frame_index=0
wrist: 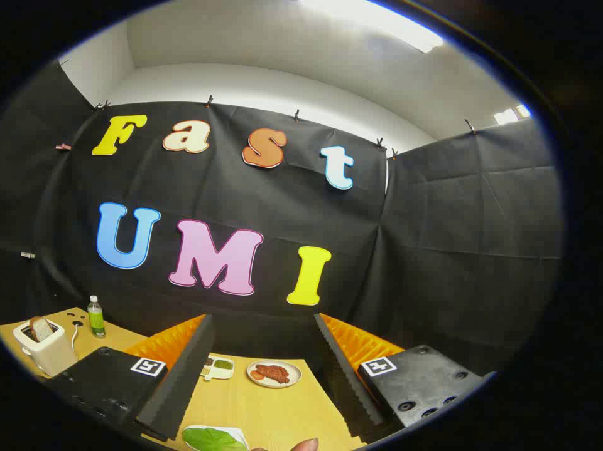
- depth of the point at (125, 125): 0.70 m
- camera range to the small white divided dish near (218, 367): 0.51 m
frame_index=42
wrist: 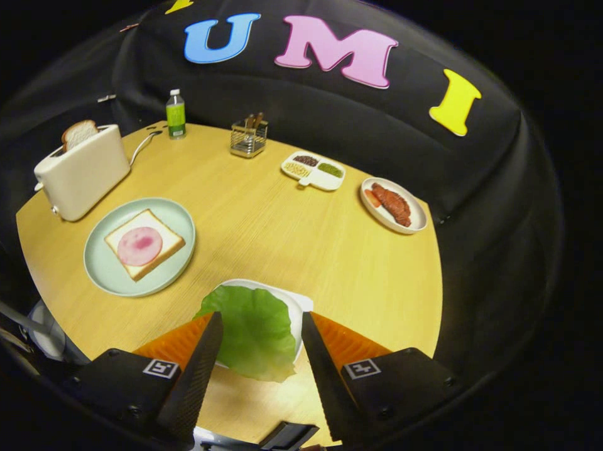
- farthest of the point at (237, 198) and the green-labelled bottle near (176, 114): the green-labelled bottle near (176, 114)
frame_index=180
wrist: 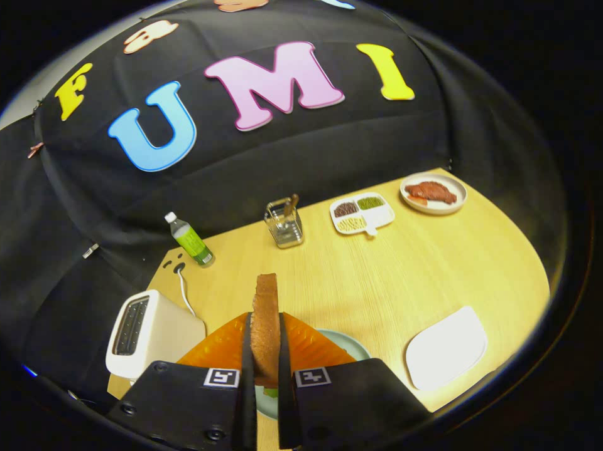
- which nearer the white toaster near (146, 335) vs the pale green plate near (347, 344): the white toaster
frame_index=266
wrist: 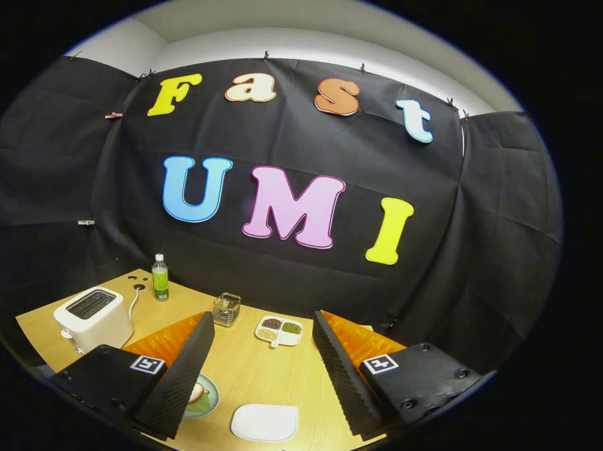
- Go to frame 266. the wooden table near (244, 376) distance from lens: 0.37 m
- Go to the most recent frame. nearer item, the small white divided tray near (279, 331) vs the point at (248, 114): the small white divided tray near (279, 331)
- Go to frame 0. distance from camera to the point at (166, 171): 0.75 m
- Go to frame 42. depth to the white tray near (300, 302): 0.28 m
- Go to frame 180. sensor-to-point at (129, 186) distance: 0.57 m
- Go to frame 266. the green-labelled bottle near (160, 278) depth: 0.60 m
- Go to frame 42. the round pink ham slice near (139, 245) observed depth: 0.24 m
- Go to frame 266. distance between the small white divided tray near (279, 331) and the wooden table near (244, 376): 0.23 m
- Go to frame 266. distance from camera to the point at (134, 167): 0.75 m
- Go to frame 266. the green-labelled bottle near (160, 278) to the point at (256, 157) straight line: 0.65 m
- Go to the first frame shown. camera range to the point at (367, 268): 0.98 m
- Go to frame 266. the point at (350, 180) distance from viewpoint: 0.77 m
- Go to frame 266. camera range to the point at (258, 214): 0.77 m
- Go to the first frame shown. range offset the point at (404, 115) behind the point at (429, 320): 0.90 m
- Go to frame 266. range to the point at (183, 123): 0.73 m
